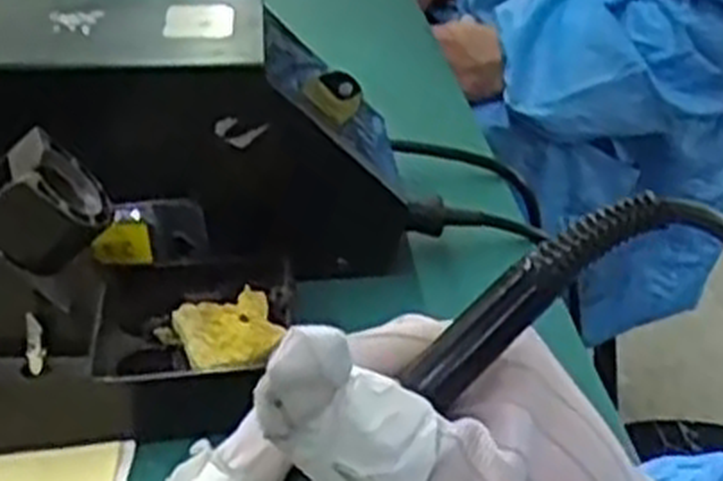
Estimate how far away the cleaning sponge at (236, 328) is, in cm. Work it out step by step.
Opposite edges: (186, 356), (285, 328)
Real span: about 3.9 cm
Apparent span = sqrt((285 - 186)^2 + (356 - 328)^2) = 103 px
Focal length: about 1040 px
Distance = focal length * real span / apparent span = 1040 * 3.9 / 103 = 39.4 cm
